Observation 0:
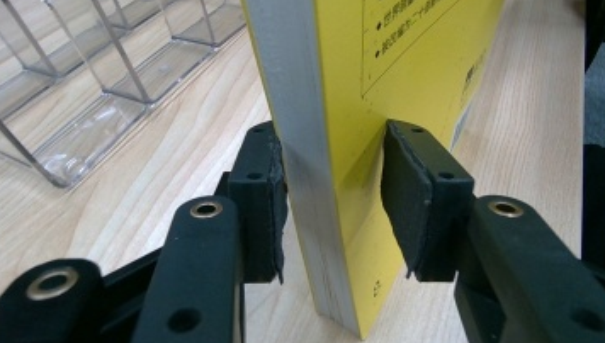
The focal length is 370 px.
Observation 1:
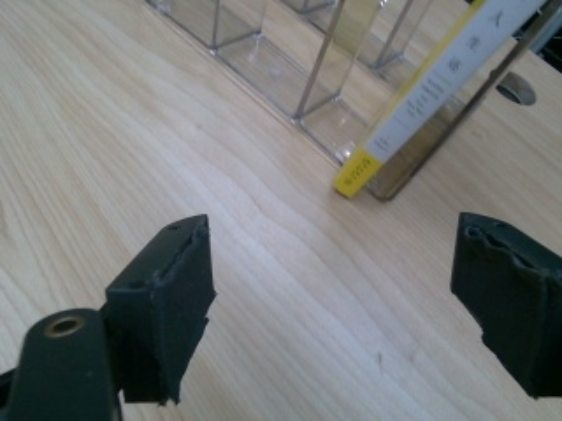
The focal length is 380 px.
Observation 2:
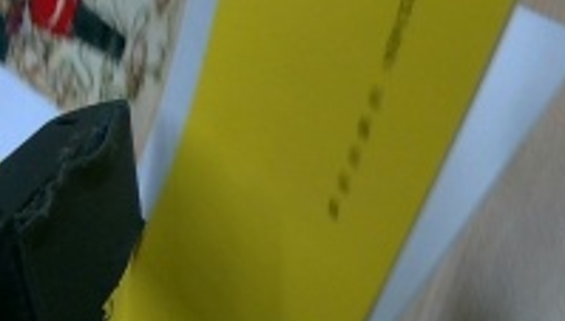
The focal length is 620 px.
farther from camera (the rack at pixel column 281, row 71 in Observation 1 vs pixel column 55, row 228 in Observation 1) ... the rack at pixel column 281, row 71 in Observation 1
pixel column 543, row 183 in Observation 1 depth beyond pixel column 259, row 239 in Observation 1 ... 0.077 metres
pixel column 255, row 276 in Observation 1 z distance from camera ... 0.194 metres
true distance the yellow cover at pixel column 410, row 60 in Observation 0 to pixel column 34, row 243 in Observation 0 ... 0.215 metres
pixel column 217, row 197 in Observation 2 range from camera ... 0.119 metres
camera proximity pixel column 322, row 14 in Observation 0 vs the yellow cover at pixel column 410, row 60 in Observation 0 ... pixel column 322, row 14 in Observation 0
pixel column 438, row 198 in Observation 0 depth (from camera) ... 0.074 metres
